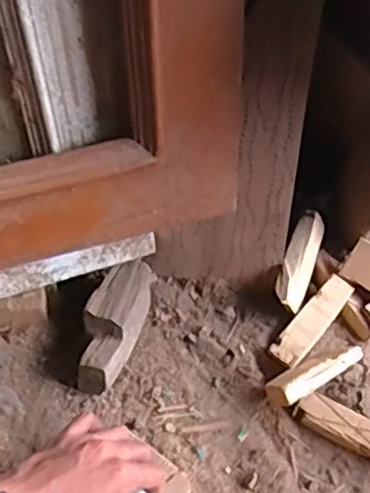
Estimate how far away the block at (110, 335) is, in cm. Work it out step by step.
Edge pixels: (136, 260), (86, 393)
Real span ≈ 16.7 cm
Apparent span = √((136 − 86)² + (393 − 260)²) = 142 px
Focal length ≈ 660 px
Distance = focal length × real span ÷ apparent span = 660 × 16.7 ÷ 142 = 77.6 cm
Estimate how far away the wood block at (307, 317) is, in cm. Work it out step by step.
Edge pixels: (346, 281), (279, 360)
Real span ≈ 12.8 cm
Apparent span = √((346 − 279)² + (360 − 281)²) = 104 px
Distance = focal length × real span ÷ apparent span = 660 × 12.8 ÷ 104 = 81.2 cm
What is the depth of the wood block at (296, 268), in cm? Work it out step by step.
Edge pixels: (316, 211), (284, 306)
Real span ≈ 12.5 cm
Apparent span = √((316 − 284)² + (306 − 211)²) = 100 px
Distance = focal length × real span ÷ apparent span = 660 × 12.5 ÷ 100 = 82.5 cm
